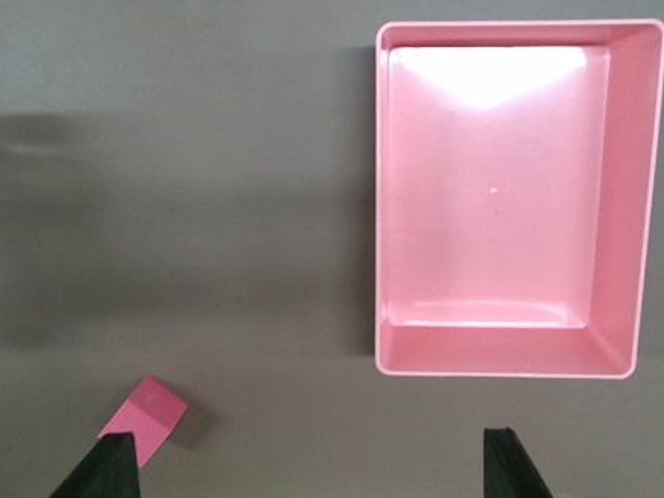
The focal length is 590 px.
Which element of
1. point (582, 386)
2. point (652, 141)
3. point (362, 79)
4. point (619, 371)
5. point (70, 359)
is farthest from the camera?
point (70, 359)

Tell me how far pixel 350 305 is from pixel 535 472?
535mm

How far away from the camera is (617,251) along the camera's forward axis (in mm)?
564

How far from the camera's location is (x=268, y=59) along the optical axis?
1.966 ft

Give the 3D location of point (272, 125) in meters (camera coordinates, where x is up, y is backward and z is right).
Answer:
(0.131, -0.616, -0.062)

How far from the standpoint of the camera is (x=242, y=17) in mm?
591

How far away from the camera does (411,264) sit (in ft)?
2.10

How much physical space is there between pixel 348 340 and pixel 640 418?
34.0 centimetres

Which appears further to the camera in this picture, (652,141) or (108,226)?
(108,226)

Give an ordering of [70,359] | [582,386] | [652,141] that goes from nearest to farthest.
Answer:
1. [652,141]
2. [582,386]
3. [70,359]

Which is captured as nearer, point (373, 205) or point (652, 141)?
point (652, 141)

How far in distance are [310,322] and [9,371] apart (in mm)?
373

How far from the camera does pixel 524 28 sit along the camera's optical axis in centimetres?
49.0

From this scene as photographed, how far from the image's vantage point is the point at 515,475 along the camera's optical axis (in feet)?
0.40

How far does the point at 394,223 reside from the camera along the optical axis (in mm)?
630

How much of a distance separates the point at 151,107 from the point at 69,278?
0.22m

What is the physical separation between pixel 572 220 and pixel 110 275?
1.681ft

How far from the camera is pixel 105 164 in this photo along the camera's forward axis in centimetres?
64.5

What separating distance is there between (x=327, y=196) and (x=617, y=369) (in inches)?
13.07

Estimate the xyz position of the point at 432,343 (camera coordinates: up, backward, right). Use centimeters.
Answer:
(-9.9, -61.9, 10.5)

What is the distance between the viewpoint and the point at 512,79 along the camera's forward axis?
57.9 centimetres

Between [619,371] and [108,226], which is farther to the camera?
[108,226]

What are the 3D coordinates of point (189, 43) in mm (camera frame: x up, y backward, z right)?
(213, -603, -148)
